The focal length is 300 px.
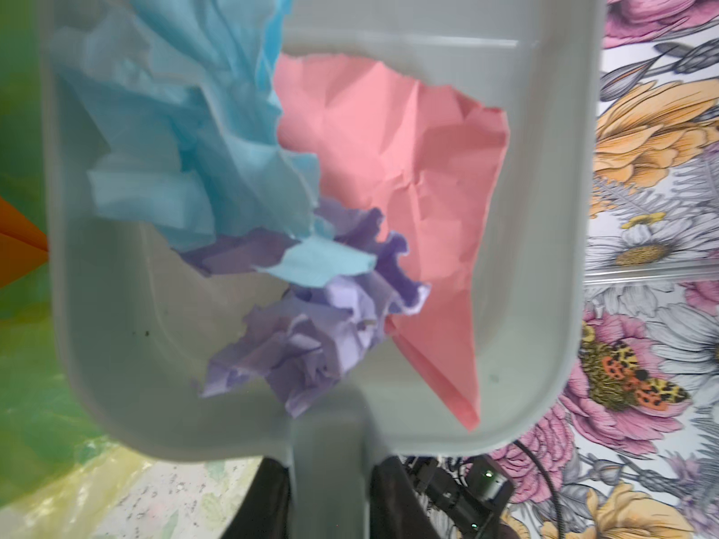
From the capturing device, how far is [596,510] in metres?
0.791

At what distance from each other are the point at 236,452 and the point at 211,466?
0.434 metres

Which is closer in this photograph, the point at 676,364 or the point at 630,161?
the point at 630,161

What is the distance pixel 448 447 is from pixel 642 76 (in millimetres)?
530

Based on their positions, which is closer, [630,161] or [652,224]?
[630,161]

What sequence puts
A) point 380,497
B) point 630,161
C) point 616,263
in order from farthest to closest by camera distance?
point 616,263 → point 630,161 → point 380,497

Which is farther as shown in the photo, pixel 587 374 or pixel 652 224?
pixel 587 374

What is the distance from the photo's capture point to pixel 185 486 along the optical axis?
14.94 inches

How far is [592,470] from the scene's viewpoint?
2.674 ft

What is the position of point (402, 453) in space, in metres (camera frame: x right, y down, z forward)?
(0.012, 0.050, 0.092)

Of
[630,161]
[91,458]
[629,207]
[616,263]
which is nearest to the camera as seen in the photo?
[91,458]

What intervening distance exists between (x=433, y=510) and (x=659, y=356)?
676 mm

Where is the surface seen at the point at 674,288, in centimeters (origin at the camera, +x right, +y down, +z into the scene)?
(80.2, 4.3, 86.5)

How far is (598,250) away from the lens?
32.43 inches

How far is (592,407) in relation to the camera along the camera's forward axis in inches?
33.54

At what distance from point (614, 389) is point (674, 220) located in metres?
0.407

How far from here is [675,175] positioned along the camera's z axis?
0.577 metres

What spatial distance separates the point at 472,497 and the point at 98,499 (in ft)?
2.095

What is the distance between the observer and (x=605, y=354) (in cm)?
87.7

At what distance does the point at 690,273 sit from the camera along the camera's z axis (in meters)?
0.856

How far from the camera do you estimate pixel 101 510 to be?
0.114m

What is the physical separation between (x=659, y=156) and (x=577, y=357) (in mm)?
547

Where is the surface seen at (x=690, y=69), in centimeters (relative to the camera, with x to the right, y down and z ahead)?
(40.4, -23.1, 40.7)
